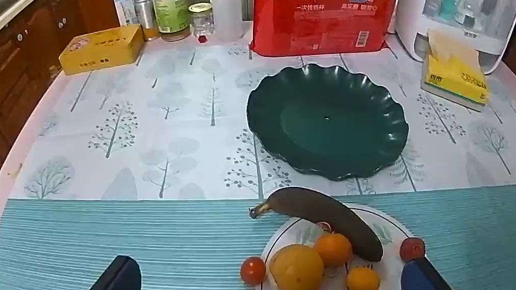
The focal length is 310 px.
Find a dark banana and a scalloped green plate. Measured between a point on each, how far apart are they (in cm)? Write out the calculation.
Dark banana: at (293, 201), depth ~ 35.0 cm
Scalloped green plate: at (335, 126), depth ~ 45.7 cm
Gap in the image plane ~ 12.5 cm
Depth gap = 45.7 - 35.0 = 10.7 cm
Straight-line distance = sqrt(gap in the image plane**2 + depth gap**2) = sqrt(12.5**2 + 10.7**2) = 16.5 cm
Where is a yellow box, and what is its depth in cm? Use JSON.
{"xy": [118, 45], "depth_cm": 55.1}
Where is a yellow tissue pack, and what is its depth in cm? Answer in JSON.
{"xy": [453, 75], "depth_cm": 48.7}
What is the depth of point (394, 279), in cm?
31.7
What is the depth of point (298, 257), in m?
0.285
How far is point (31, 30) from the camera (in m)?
1.188
